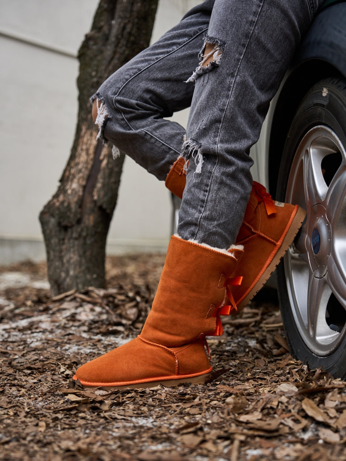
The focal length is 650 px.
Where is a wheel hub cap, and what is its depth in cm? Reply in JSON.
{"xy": [319, 240], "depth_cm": 132.0}
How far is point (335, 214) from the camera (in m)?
1.258
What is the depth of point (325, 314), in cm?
134.6
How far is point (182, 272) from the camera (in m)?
1.289
